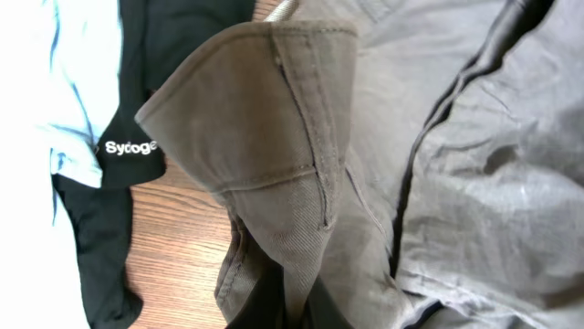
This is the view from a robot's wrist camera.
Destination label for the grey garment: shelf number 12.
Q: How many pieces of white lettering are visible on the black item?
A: One piece of lettering.
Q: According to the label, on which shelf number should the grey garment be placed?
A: Shelf number 12.
Q: am i right that the thick stitched waistband near (273, 128) is further from camera than the spot near (100, 228)
(yes/no)
A: no
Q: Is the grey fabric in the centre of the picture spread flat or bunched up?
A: The grey fabric in the centre is bunched up.
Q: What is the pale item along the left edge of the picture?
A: It is a piece of white and light-blue fabric.
